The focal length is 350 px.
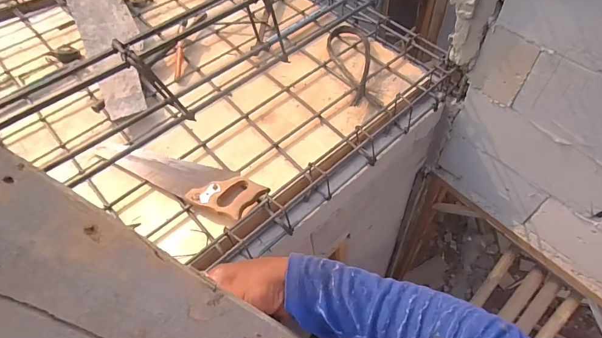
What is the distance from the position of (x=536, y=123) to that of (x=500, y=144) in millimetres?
148

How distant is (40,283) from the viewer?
0.24 m

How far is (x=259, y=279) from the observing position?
35.5 cm

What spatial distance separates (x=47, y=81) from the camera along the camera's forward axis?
3.921ft

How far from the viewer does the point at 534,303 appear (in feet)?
4.42

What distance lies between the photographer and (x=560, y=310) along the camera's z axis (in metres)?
1.28

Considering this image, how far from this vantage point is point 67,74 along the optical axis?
3.914 feet

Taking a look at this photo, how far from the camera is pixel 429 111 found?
1.08m

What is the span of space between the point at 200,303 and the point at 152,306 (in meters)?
0.04

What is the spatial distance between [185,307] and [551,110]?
3.175ft

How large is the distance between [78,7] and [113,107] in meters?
0.47

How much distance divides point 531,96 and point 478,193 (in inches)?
17.12

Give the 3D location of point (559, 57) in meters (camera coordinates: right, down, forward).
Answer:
(0.599, -0.258, 0.777)

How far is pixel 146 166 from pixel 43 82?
1.801ft

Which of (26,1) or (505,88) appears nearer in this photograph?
(505,88)

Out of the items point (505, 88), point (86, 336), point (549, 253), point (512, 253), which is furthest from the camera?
point (512, 253)

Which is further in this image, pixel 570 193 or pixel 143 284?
pixel 570 193

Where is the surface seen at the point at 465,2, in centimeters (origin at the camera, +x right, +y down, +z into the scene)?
(40.8, -41.2, 84.9)

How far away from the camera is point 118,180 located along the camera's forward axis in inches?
39.11

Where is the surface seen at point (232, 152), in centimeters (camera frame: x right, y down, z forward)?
(-18.9, -4.7, 100.9)

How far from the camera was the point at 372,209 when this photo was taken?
127.0cm

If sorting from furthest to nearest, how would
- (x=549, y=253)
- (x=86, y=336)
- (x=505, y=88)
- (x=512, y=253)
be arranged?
(x=512, y=253) → (x=549, y=253) → (x=505, y=88) → (x=86, y=336)

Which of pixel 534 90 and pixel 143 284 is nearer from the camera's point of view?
pixel 143 284
